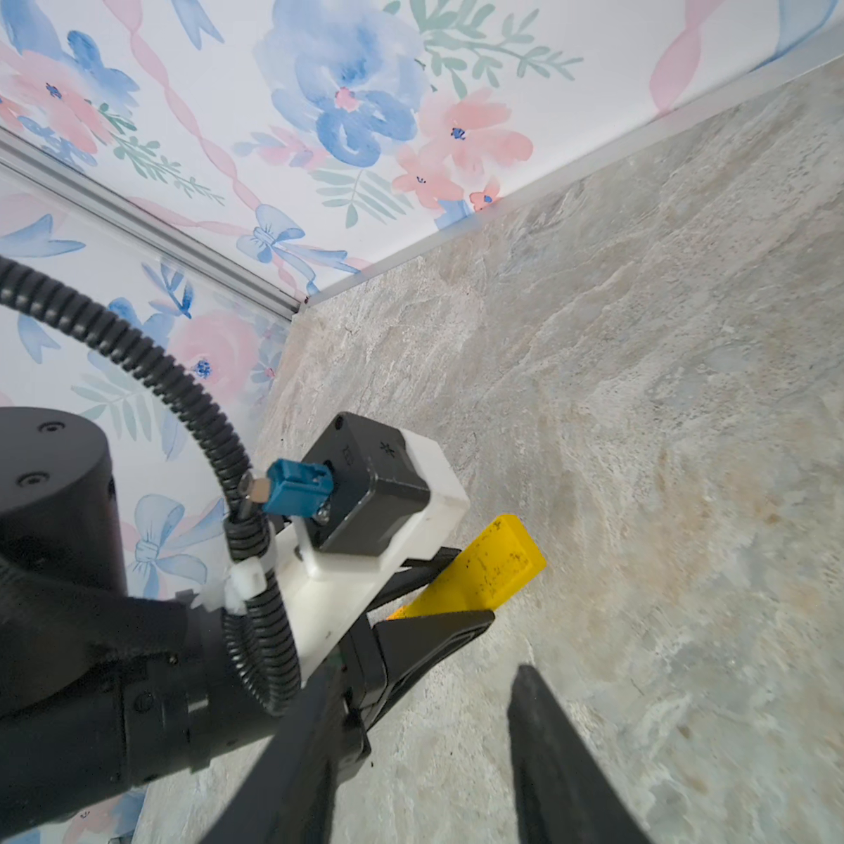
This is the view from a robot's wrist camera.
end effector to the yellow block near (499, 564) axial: 4.6in.
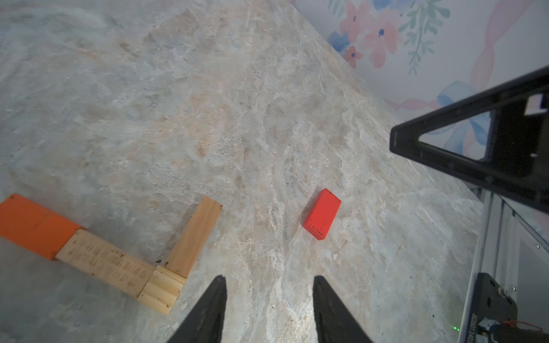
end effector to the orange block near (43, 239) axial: 2.3in.
